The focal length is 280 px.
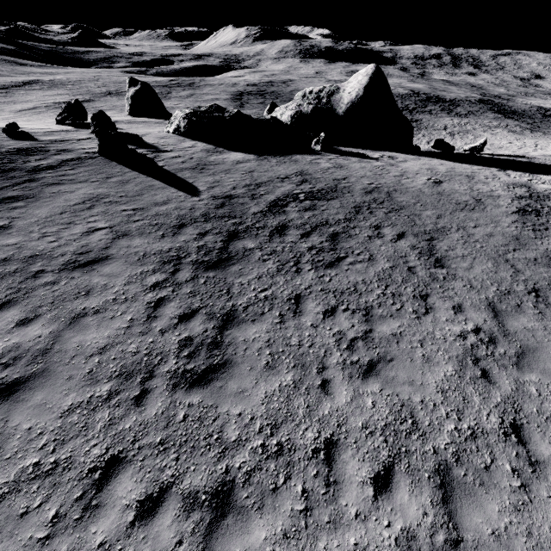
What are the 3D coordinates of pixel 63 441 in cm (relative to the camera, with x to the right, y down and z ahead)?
(-409, 319, 531)

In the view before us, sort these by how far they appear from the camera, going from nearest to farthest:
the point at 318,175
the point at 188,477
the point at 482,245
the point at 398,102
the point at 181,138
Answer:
the point at 188,477, the point at 482,245, the point at 318,175, the point at 181,138, the point at 398,102

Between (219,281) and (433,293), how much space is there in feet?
23.1

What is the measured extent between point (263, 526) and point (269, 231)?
8.99m

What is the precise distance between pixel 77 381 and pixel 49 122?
34.6 metres

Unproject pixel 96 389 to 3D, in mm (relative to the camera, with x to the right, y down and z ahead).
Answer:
(-3951, 2523, 6094)

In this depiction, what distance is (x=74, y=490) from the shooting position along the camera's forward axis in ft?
15.6

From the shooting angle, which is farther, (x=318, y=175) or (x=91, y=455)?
(x=318, y=175)

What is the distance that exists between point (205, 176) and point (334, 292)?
1008 cm

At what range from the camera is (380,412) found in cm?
605

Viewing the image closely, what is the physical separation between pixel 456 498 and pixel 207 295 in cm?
719

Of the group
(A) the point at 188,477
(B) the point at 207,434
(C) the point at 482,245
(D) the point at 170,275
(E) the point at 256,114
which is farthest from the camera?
(E) the point at 256,114

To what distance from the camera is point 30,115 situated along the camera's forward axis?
39594mm

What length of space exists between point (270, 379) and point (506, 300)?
8.21 metres

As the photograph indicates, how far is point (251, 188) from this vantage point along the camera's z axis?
46.1ft

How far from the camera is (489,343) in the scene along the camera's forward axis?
7648mm

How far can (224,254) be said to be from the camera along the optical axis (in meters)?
9.93

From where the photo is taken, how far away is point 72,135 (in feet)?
61.1

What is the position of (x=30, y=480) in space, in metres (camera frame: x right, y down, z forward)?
(-4.29, 3.60, 4.83)

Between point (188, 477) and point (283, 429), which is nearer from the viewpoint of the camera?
point (188, 477)

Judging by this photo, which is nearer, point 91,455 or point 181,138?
point 91,455

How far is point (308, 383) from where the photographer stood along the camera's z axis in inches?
255

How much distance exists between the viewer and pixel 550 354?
24.5 feet
